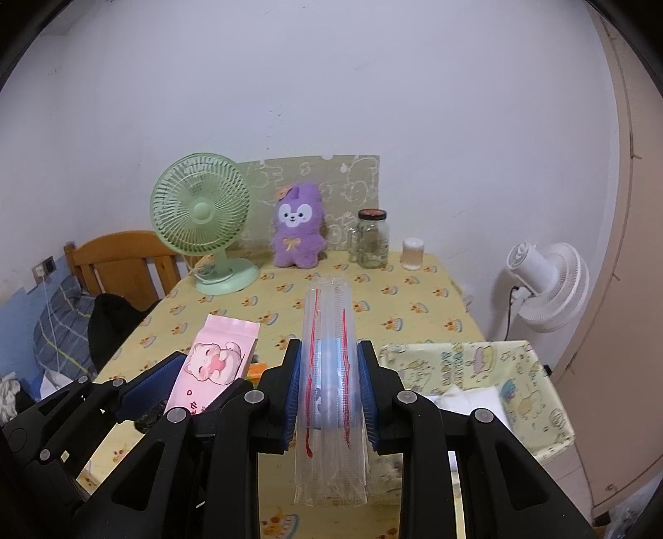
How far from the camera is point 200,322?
46.7 centimetres

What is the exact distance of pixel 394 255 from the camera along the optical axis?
0.71m

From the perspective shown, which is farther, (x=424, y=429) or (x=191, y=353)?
(x=191, y=353)

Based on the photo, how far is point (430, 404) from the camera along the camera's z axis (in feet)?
0.24

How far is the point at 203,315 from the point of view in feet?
1.61

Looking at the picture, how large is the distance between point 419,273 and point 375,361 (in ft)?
1.83

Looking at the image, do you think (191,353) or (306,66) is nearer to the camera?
(191,353)

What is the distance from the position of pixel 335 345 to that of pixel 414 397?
3.9cm

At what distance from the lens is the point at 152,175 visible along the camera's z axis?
64.5cm

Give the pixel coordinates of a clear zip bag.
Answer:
(330, 373)

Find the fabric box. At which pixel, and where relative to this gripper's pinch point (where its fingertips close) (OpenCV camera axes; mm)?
(539,373), offset (233, 63, 71)

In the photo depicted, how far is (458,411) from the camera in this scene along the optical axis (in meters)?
0.24

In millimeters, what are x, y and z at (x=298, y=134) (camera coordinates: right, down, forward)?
(-83, -399, 595)

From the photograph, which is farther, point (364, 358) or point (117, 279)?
point (117, 279)

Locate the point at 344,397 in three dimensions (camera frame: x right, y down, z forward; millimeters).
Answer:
(5, 42, 89)

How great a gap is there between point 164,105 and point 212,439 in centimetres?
90.7

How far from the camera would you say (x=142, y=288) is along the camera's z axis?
84.6cm

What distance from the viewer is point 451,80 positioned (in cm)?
47.0

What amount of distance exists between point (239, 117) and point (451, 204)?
2.134 feet
